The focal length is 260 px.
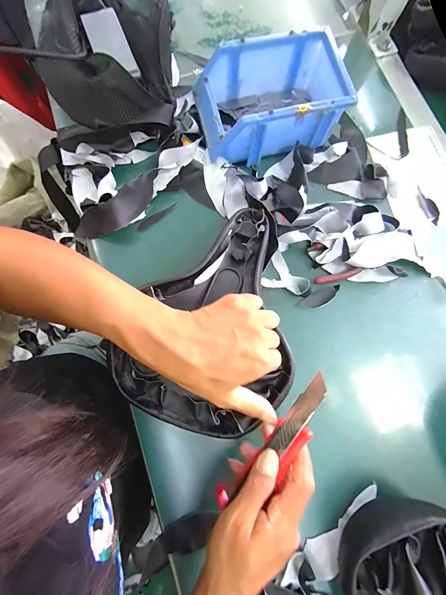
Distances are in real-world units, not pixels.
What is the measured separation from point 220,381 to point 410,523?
21.9 cm

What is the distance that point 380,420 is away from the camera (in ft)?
0.992

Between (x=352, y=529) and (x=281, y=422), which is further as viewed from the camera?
(x=352, y=529)

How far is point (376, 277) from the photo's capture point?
0.337 m

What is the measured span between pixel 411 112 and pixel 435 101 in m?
0.117

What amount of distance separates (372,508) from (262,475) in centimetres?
14.1

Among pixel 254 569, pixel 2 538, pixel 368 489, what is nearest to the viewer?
pixel 2 538

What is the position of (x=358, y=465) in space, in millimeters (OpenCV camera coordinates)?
(153, 191, 297)

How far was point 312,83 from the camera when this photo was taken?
389mm

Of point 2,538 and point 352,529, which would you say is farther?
point 352,529

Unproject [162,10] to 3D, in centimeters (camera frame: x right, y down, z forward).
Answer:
(-7.0, -33.5, 30.6)

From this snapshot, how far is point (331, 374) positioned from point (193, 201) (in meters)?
0.283

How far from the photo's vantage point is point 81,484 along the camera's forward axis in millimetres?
163

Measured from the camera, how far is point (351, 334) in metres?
0.324

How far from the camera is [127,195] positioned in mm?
329

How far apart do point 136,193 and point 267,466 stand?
332 mm

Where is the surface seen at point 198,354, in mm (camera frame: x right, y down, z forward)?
(-18, 43, 196)

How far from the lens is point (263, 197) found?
35.7 cm

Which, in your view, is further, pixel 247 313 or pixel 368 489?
pixel 368 489

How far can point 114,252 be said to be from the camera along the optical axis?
0.345 m

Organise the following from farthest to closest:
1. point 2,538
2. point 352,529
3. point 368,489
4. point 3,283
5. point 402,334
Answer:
point 402,334
point 368,489
point 352,529
point 3,283
point 2,538

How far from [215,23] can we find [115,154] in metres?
0.300

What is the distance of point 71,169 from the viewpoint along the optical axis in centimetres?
35.2
